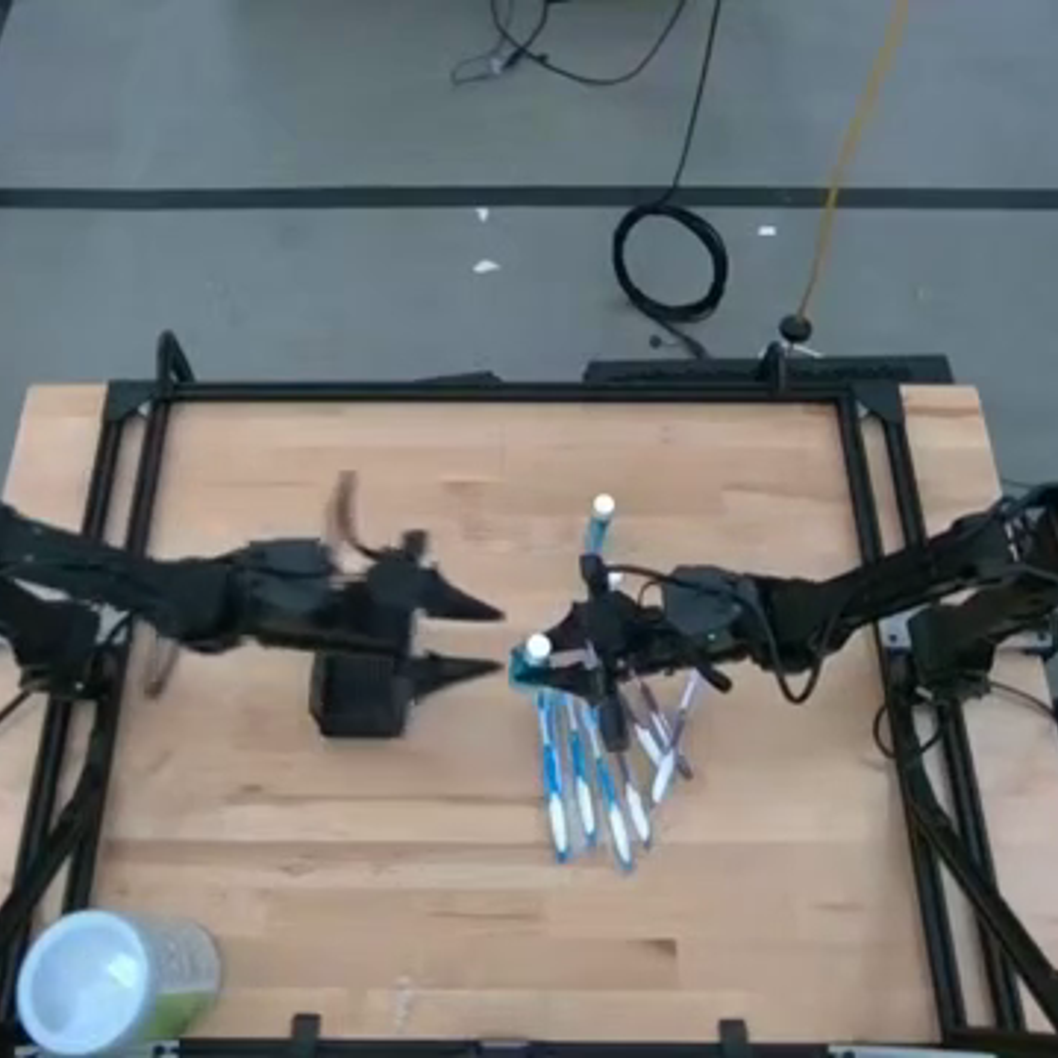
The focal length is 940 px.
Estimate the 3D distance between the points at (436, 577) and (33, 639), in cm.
38.1
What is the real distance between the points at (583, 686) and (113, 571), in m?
0.40
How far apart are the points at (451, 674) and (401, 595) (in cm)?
9.2
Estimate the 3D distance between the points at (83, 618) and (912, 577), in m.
0.75
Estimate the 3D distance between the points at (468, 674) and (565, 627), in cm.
10.6
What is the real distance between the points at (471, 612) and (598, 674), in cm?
12.5
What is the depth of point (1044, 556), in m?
0.73
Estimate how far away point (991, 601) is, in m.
0.81
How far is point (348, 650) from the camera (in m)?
0.80
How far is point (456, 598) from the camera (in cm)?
82.6
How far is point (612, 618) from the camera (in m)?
0.78
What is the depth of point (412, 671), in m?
0.78
